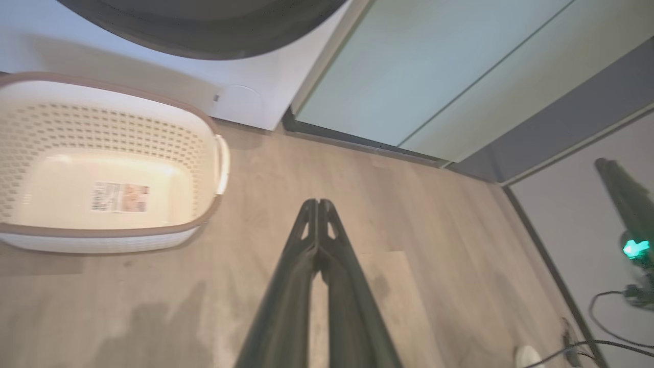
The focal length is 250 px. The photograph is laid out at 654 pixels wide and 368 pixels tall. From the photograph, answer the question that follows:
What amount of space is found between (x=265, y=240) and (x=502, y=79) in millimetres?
769

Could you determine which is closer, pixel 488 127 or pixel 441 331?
pixel 441 331

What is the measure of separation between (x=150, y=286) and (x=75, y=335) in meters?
0.10

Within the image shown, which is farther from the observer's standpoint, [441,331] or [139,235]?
[441,331]

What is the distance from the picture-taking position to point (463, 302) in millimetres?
807

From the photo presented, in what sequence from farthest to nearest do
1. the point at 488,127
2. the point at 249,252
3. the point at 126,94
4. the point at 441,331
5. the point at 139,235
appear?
1. the point at 488,127
2. the point at 441,331
3. the point at 249,252
4. the point at 126,94
5. the point at 139,235

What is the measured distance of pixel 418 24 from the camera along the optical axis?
491 millimetres

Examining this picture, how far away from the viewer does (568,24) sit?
1.850 feet

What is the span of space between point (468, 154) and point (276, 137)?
85.2 centimetres

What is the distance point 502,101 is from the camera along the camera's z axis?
786 millimetres

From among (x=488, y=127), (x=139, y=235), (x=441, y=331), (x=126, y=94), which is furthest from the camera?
(x=488, y=127)

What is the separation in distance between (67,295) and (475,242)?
4.032ft

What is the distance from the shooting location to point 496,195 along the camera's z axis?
1.45 m

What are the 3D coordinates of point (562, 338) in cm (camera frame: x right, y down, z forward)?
(106.9, 73.2, 106.3)

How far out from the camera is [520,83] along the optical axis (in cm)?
72.5

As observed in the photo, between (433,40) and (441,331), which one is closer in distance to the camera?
(433,40)

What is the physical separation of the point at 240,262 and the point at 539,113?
1.18m

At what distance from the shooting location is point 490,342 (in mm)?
785

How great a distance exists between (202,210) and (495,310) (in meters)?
1.04

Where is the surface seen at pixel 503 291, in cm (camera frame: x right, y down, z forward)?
(71.0, 45.9, 97.7)

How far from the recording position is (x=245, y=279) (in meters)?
0.49

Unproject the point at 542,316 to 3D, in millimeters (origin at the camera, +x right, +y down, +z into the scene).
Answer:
(961, 620, 1060)

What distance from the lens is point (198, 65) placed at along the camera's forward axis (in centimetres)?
47.8
